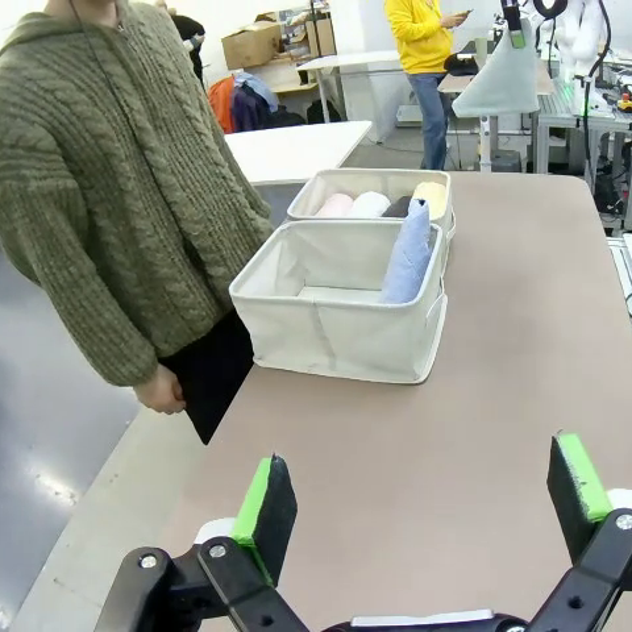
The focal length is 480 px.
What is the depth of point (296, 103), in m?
3.61
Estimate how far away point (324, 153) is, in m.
1.54
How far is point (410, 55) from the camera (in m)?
2.74
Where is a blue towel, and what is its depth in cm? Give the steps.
Pixel: (411, 253)
Opposite edges: (394, 249), (429, 259)
Size in the image = √((429 − 394)² + (259 − 249)²) = 36 px
Real size ≈ 5.3 cm
Distance from the camera = focal length × real size / size in the image = 480 × 5.3 / 36 = 70.7 cm
